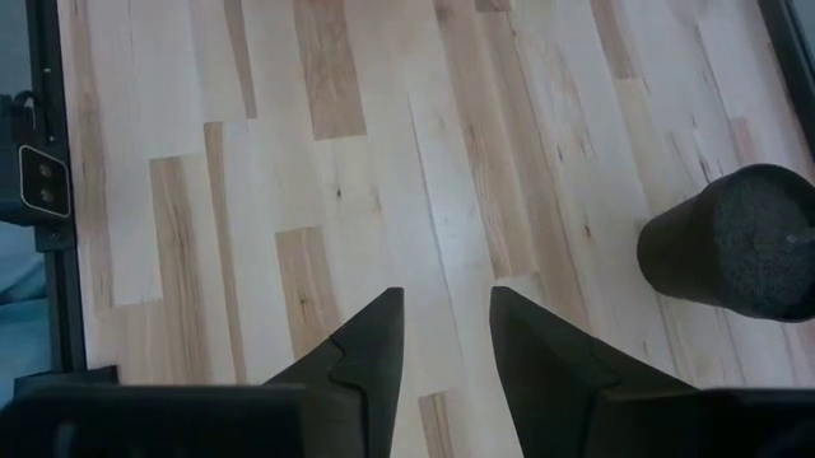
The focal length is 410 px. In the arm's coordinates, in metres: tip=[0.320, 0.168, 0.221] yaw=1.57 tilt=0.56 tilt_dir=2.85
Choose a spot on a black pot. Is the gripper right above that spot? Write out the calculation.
Black pot: pixel (685, 272)
Spot straight below the gripper: (372, 303)
Gap right in the image: about 0.253 m
Gap up in the image: about 0.025 m
Image right, in the arm's axes = (cos(yaw), sin(yaw)) = (cos(1.57), sin(1.57)) = (0.001, 1.000)
Image up, in the arm's axes = (-sin(yaw), cos(yaw)) = (-1.000, 0.001)
Move = gap right * image right + gap up * image up = 0.253 * (0.001, 1.000) + 0.025 * (-1.000, 0.001) = (-0.025, 0.253) m
Goal = tip + move = (0.320, 0.168) + (-0.025, 0.253) = (0.295, 0.421) m
Distance to move = sqrt((-0.025)^2 + 0.253^2) = 0.254 m
Lined up (within 0.02 m)? 0.254 >= 0.02, so no
